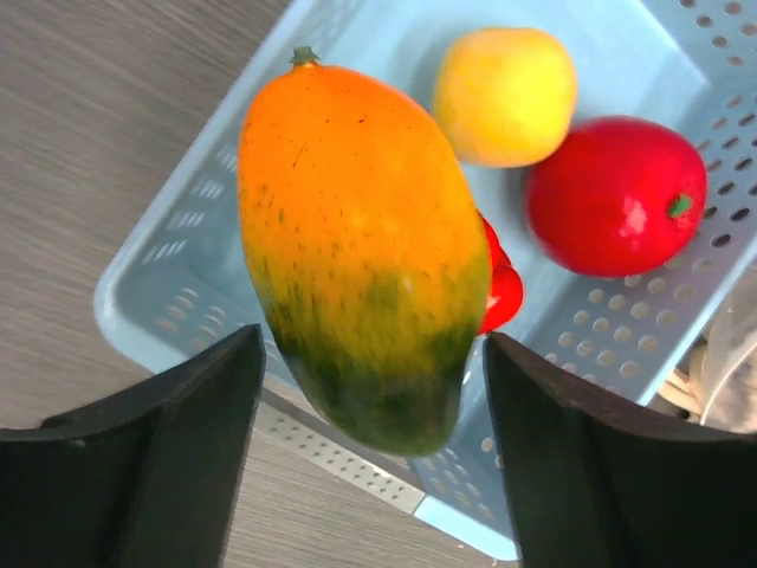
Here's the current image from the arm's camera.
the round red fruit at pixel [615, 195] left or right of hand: right
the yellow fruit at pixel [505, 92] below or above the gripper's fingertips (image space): above
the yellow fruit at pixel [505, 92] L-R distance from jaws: 2.1 inches right
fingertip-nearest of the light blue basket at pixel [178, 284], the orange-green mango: the orange-green mango
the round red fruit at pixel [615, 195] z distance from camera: 7.8 inches
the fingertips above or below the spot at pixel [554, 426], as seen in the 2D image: above
